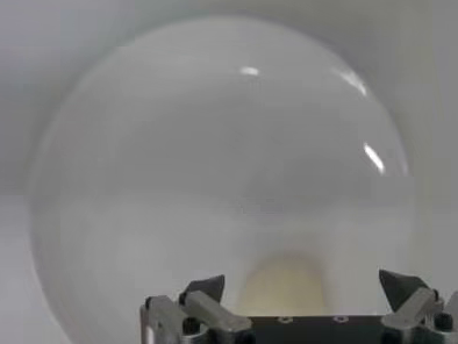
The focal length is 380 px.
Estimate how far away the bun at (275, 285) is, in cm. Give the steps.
Actual size ≈ 7.3 cm
Edge pixels: (244, 285), (323, 285)
Apparent size = 323 − 244 = 79 px
Depth = focal length × actual size / apparent size = 380 × 7.3 / 79 = 35.1 cm
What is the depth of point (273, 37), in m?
0.311
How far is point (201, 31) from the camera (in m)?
0.293
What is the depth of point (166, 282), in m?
0.311
